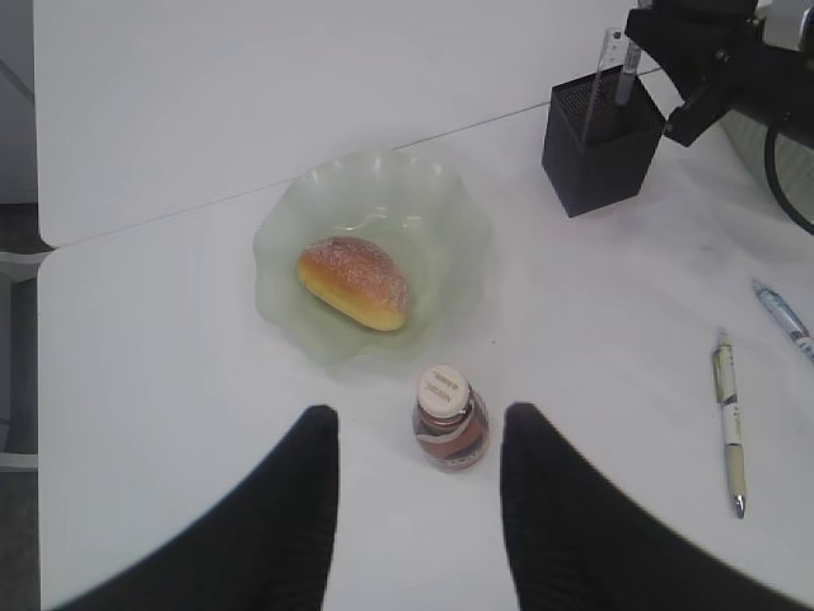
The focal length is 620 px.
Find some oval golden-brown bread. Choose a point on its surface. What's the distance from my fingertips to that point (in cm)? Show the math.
Where the fingertips would meet: at (419, 450), depth ≈ 12.0 cm
Oval golden-brown bread: at (346, 270), depth ≈ 54.2 cm
Forward = object depth − fingertip depth = 54.2 − 12.0 = 42.2 cm
Right of the fingertips ≈ -5.5 cm
Down from the fingertips ≈ -4.4 cm
Total distance = √(forward² + right² + down²) = √(42.2² + (-5.5)² + (-4.4)²) = 42.8 cm
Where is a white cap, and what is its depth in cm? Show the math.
Pixel: (441, 387)
Edge pixels: (443, 365), (443, 418)
Apparent size = 418 − 365 = 53 px
True size ≈ 3.2 cm
Distance = focal length × true size / apparent size = 620 × 3.2 / 53 = 37.4 cm
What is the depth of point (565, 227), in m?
0.61
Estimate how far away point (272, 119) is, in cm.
71.2
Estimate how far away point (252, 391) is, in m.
0.58
